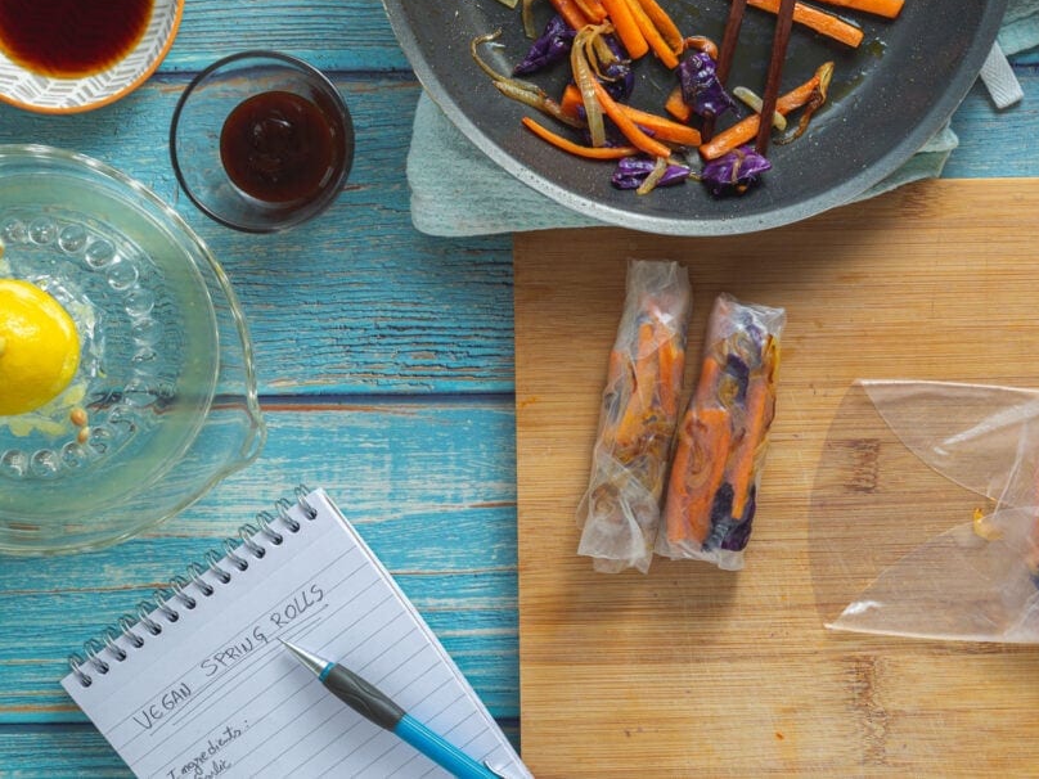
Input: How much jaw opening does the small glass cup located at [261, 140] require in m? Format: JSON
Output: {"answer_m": 0.068}
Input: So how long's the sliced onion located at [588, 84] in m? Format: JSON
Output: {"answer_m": 0.045}
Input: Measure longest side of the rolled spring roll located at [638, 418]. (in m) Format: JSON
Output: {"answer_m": 0.117}
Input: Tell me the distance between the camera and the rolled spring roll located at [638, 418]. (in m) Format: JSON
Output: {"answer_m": 0.596}
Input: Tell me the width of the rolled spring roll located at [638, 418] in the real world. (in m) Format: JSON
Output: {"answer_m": 0.028}
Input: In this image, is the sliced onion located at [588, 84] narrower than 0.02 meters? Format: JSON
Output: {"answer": true}
